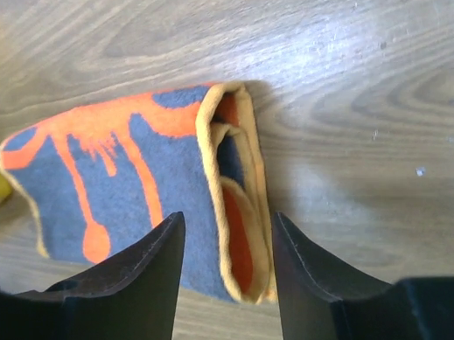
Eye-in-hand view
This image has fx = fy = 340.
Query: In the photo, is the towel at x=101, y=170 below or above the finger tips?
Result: Above.
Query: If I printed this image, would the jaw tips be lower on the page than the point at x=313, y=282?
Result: No.
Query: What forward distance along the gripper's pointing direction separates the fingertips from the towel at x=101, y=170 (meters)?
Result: 0.084 meters.
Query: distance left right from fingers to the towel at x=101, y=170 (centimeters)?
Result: Left: 9.5 centimeters.
